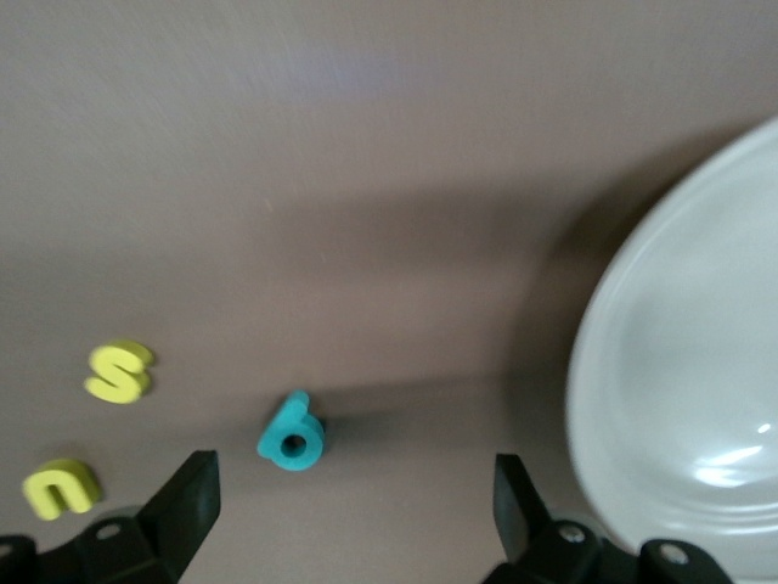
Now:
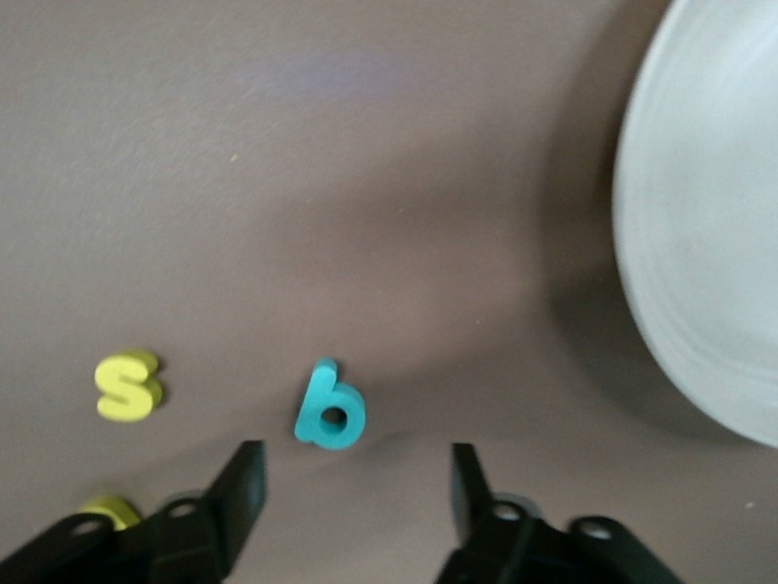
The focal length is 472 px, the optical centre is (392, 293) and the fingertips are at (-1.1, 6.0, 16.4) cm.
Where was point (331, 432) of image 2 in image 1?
[289, 454]
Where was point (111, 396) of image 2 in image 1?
[101, 377]
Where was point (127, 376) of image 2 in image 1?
[120, 366]
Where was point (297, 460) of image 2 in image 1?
[254, 471]
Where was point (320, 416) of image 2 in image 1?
[282, 439]
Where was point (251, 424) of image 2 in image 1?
[221, 426]
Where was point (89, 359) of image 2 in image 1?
[89, 339]
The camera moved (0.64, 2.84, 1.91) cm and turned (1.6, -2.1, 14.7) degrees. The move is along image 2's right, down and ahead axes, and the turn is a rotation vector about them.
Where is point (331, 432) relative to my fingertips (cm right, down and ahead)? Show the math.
Match in image 1: (289, 454)
Lens distortion: small
With the camera's turn undone = (289, 454) rotated by (-1.6, 2.1, -14.7) degrees = (352, 487)
Disparity in y = 487 − 432 = 55 px
Pixels from centre = 487 − 293 = 194 px
Depth = (focal length × move down − pixels from centre × move ahead) ÷ disparity = (472 × 2.84 − 194 × 1.91) ÷ 55 = (1340.48 − 370.54) ÷ 55 = 969.94 ÷ 55 = 17.6 cm
Right of the camera = (x − centre x) × depth ÷ focal length = (331 − 392) × 17.6 ÷ 472 = -2.3 cm
Down from the camera = (y − centre y) × depth ÷ focal length = (432 − 293) × 17.6 ÷ 472 = 5.2 cm
Offset = (right, down, depth) − fingertips = (-2.3, 5.2, 17.6) − (-1.1, 6.0, 16.4) = (-1.2, -0.8, 1.2) cm
Is that point where the fingertips would close? maybe
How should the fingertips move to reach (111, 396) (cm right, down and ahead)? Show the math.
Match in image 1: (101, 377)
Lens distortion: small
With the camera's turn undone = (101, 377) rotated by (-1.6, 2.1, -14.7) degrees = (154, 457)
Disparity in y = 457 − 396 = 61 px
Pixels from centre = 457 − 293 = 164 px
Depth = (focal length × move down − pixels from centre × move ahead) ÷ disparity = (472 × 2.84 − 164 × 1.91) ÷ 61 = (1340.48 − 313.24) ÷ 61 = 1027.24 ÷ 61 = 16.8 cm
Right of the camera = (x − centre x) × depth ÷ focal length = (111 − 392) × 16.8 ÷ 472 = -10.0 cm
Down from the camera = (y − centre y) × depth ÷ focal length = (396 − 293) × 16.8 ÷ 472 = 3.7 cm
Offset = (right, down, depth) − fingertips = (-10.0, 3.7, 16.8) − (-1.1, 6.0, 16.4) = (-8.9, -2.3, 0.4) cm
Is that point where the fingertips would close? no
